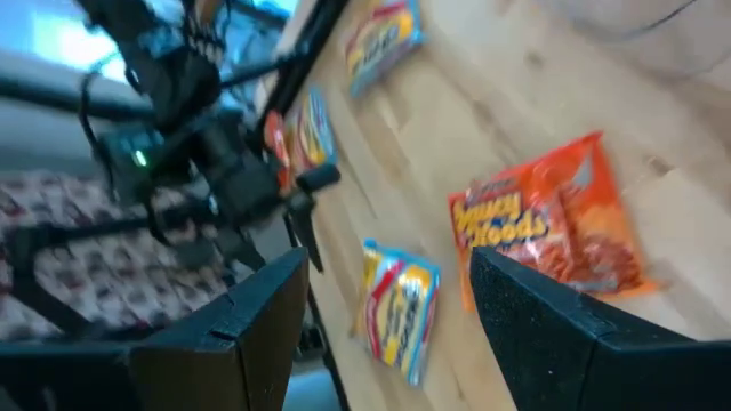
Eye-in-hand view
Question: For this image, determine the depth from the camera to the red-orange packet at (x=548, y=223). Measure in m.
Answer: 0.290 m

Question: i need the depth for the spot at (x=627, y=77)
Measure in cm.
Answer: 29.2 cm

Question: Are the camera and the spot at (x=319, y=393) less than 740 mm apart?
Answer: yes

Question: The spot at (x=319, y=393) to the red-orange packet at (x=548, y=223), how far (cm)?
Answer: 40.5 cm

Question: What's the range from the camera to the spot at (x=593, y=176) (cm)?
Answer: 27.4 cm

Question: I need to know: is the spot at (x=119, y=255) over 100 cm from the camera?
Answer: yes

